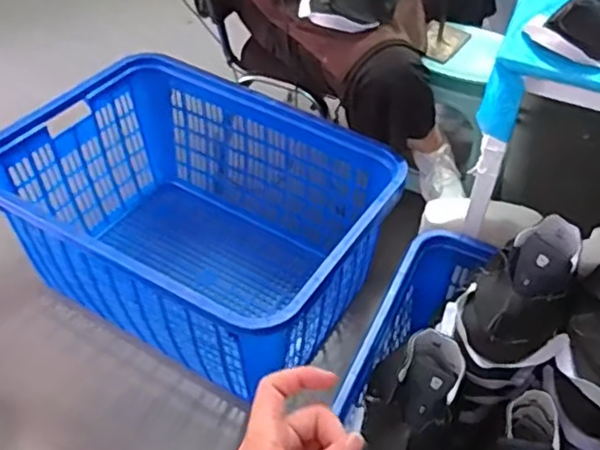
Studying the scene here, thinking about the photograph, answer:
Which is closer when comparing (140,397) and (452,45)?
(140,397)

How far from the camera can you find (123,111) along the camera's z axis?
1703mm

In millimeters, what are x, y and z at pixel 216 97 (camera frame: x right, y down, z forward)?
(-226, -348, 1744)

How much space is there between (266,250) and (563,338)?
859 mm

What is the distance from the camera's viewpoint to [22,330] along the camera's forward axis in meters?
1.52

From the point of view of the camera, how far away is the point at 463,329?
111.0cm

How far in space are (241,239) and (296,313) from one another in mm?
621

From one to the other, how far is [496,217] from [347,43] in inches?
20.58

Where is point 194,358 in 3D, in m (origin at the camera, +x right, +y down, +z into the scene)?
(-0.230, 0.293, 1.395)

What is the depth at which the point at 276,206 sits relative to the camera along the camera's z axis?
171.4cm

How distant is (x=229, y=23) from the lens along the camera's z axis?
5.379 ft

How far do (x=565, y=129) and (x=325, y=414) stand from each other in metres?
1.97

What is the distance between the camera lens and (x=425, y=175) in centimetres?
168.8

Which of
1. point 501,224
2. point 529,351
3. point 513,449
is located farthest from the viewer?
point 501,224

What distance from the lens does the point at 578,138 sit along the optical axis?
83.43 inches

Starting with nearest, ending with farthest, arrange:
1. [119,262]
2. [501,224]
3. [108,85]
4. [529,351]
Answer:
[529,351]
[119,262]
[501,224]
[108,85]

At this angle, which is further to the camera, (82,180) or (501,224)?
(82,180)

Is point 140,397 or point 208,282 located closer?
point 140,397

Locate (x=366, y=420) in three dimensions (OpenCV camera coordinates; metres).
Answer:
(0.117, 0.343, 1.088)

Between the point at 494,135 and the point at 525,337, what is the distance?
0.38 m

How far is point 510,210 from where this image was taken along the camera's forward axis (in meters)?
1.42

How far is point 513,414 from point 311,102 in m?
0.90

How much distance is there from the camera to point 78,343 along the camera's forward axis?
4.891 feet
